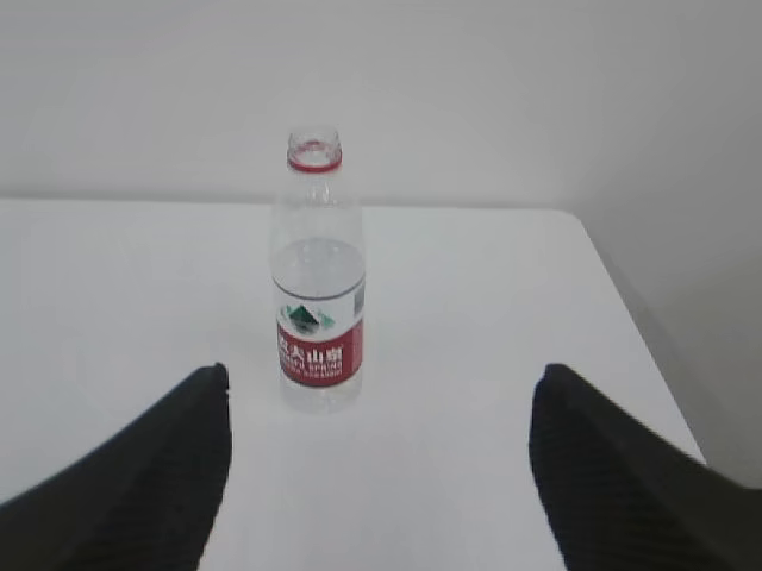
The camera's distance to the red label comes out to 16 inches.
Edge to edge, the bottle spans 2 inches.
